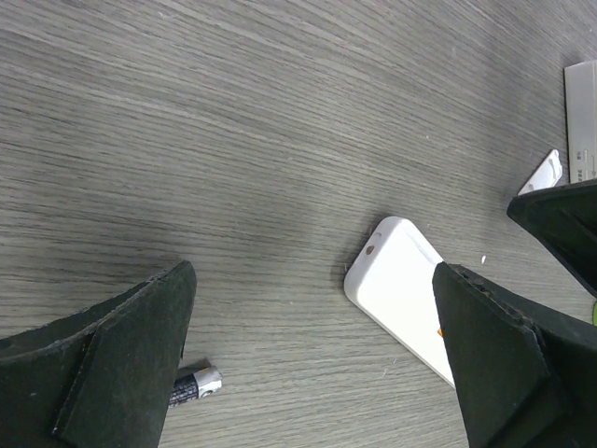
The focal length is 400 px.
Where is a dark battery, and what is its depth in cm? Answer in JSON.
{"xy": [201, 381], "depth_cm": 15.6}
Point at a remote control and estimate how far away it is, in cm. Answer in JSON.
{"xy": [396, 284], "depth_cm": 19.5}
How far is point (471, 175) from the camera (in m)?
0.25
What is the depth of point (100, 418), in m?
0.08
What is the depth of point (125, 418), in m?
0.09
